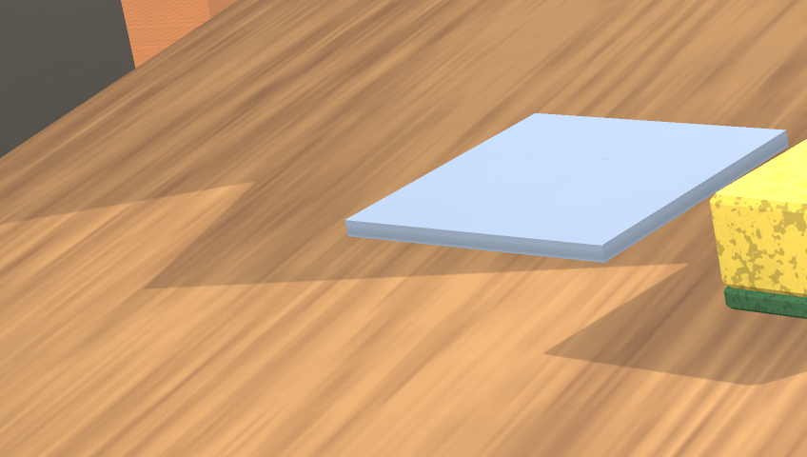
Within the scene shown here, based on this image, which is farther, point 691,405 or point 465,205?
point 465,205

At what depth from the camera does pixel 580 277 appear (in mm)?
944

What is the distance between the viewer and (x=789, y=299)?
0.882 m

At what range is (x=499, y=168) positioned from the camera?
103.6 cm

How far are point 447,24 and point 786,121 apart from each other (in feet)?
0.718

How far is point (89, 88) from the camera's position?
171.69 inches

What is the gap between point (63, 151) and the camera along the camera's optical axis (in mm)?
1163

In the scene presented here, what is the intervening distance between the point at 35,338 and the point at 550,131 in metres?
0.192

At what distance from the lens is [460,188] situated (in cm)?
102.4

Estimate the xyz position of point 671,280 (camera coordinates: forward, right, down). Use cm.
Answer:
(92.8, 7.7, 1.5)

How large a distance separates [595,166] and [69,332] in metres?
0.175

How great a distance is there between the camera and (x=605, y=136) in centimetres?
104.8

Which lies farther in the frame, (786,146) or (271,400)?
(786,146)

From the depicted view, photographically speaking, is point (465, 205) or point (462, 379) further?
point (465, 205)

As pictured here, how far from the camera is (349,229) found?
1.016 m

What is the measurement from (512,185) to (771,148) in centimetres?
8.2

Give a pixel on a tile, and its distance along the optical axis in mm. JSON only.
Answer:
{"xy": [568, 186], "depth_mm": 1007}

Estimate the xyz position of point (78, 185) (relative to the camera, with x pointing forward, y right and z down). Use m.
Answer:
(1.121, -0.113, -0.015)
